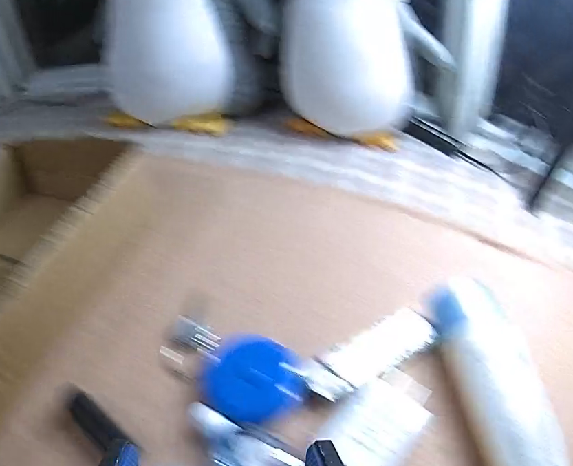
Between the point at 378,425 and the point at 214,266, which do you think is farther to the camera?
the point at 214,266

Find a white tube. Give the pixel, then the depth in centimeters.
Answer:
(504, 414), 18.2 centimeters

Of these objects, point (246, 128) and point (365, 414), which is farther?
point (246, 128)

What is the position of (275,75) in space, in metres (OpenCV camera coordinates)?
(-0.007, -0.176, 0.451)

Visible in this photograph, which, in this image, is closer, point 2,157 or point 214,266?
point 214,266

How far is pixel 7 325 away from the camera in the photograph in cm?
18.6

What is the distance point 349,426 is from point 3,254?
0.298 meters

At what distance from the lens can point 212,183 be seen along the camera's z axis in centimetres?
36.0

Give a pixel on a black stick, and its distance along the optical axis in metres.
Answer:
(98, 416), 0.189 metres

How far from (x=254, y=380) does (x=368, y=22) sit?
0.992 ft

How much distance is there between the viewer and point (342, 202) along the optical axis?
338 millimetres

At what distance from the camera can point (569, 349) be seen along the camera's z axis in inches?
9.38

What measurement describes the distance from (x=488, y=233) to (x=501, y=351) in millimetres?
136

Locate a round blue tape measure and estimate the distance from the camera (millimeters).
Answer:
(249,375), 209 millimeters

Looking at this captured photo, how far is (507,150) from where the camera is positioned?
417mm

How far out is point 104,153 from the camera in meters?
0.303

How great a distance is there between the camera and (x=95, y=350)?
23.5 centimetres

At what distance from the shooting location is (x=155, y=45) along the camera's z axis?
0.378 m

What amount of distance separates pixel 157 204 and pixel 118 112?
0.661ft

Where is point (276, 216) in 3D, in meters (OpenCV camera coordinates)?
(-0.008, -0.013, 0.324)
